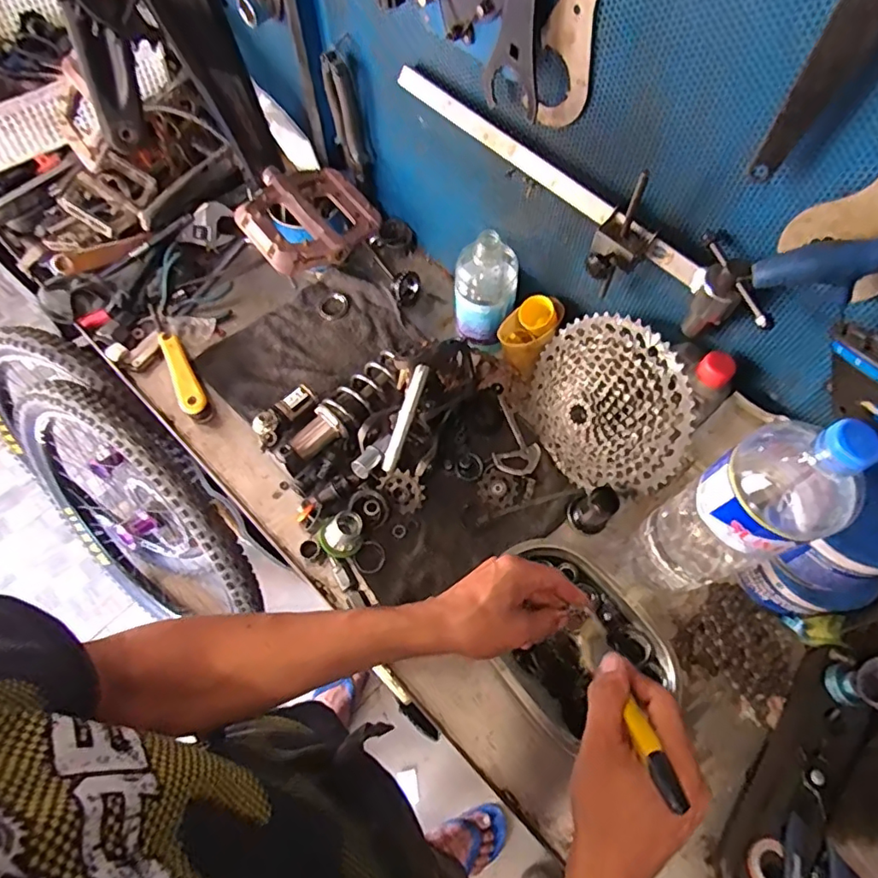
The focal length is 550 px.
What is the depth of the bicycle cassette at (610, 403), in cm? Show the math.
Edge pixels: (617, 314), (618, 492)
True size ≈ 19.1 cm
Size in the image = √((618 - 617)² + (492 - 314)²) = 178 px
Depth = focal length × true size / size in the image = 550 × 19.1 / 178 = 59.0 cm
